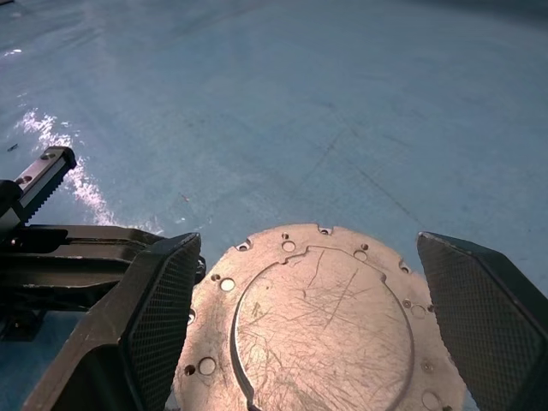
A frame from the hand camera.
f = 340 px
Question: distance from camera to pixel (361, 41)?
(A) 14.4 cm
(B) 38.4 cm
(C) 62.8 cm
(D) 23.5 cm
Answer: (B)

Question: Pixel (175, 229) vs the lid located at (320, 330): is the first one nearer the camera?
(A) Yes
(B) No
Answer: (B)

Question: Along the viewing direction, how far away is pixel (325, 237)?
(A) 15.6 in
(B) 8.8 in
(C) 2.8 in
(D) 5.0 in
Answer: (D)

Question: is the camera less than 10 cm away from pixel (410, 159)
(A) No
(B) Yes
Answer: (A)

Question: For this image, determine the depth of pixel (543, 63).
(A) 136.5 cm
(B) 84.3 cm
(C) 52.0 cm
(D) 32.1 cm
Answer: (D)

